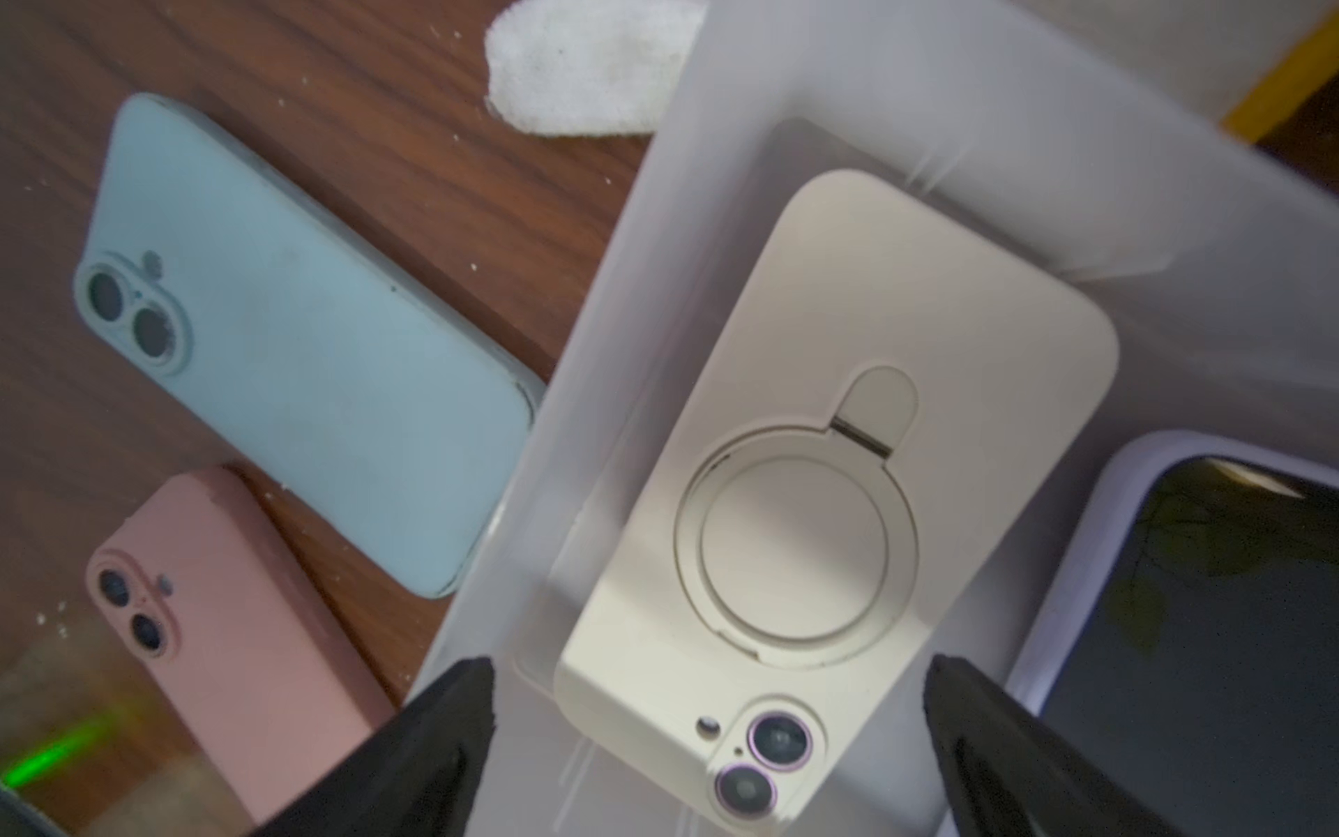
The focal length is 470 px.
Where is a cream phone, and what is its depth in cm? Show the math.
Position in the image: (904, 381)
Opposite edges: (673, 430), (959, 592)
Size in pixels = √((959 - 673)² + (592 - 430)²) = 329 px
Actual size ≈ 7.8 cm
Distance = focal length · actual size / size in pixels = 470 · 7.8 / 329 = 11.1 cm
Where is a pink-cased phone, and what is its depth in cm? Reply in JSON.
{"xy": [197, 582], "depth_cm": 16.4}
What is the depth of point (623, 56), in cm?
11.3
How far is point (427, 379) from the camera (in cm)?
13.6
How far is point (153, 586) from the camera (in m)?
0.168
